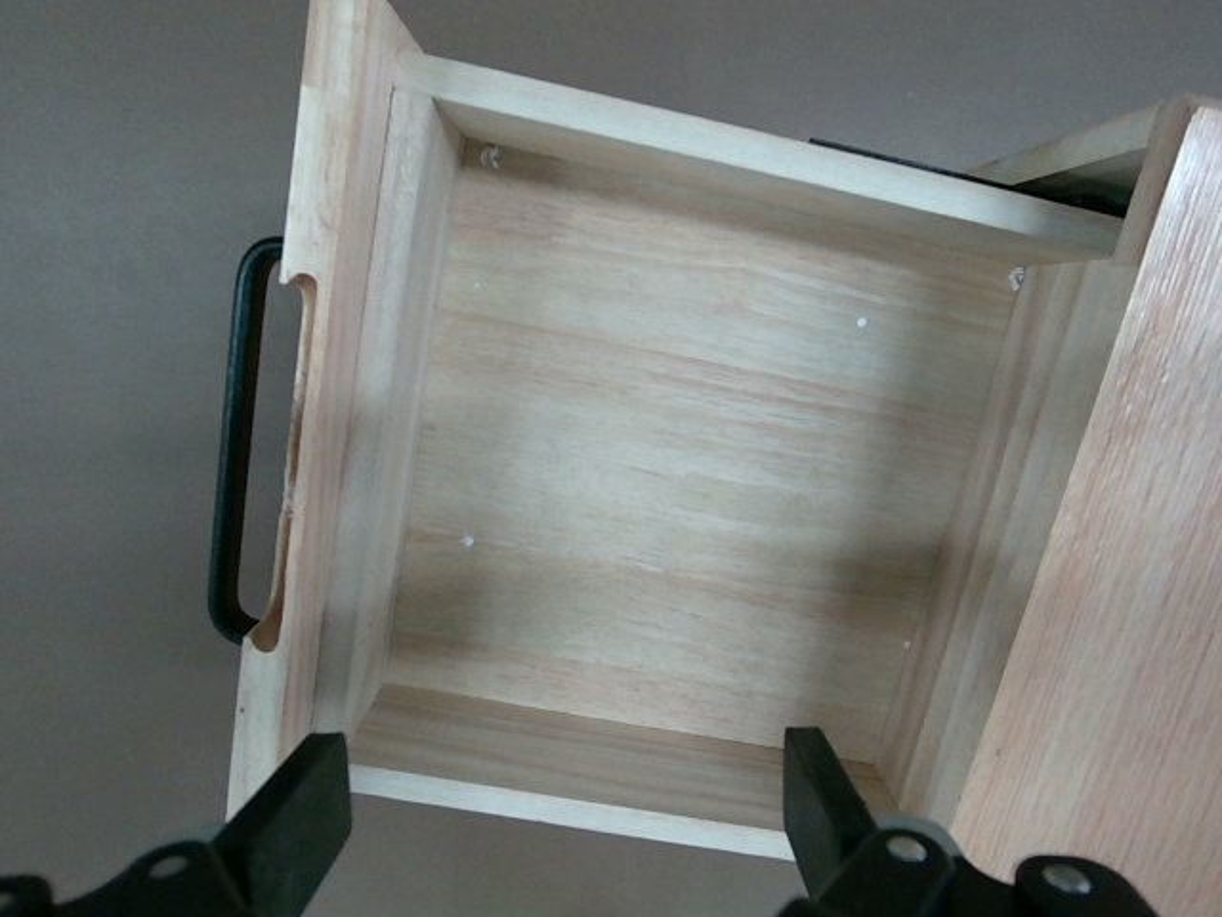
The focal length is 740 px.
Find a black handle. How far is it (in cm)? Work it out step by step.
Position in the image: (256, 266)
Opposite edges: (230, 638), (257, 244)
Size in the image = sqrt((257 - 230)^2 + (638 - 244)^2) = 395 px
Physical size: about 16.0 cm
Distance = focal length * physical size / size in the image = 740 * 16.0 / 395 = 30.0 cm
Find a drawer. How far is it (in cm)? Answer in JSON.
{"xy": [711, 438], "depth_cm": 35.2}
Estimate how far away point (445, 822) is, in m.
0.626
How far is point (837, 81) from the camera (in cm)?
51.4
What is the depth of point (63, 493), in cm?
55.9
